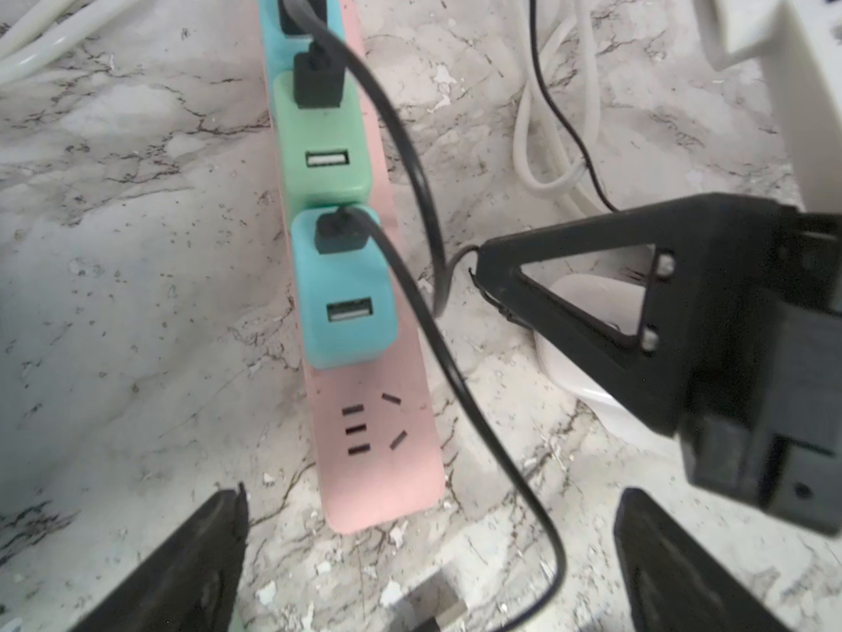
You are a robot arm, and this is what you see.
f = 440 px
**Is the long pink plastic power strip at <373, 469> left or right of the robot hand? Answer in a sentence.**
The long pink plastic power strip at <373, 469> lies to the gripper's left.

**Ignoring left-right and up-down, how far ahead of the fingers along the gripper's pointing direction is the long pink plastic power strip at <373, 469>? No need to be exact. Answer in a sentence.**
The fingertips would come level with the long pink plastic power strip at <373, 469> after a forward move of 4 cm.

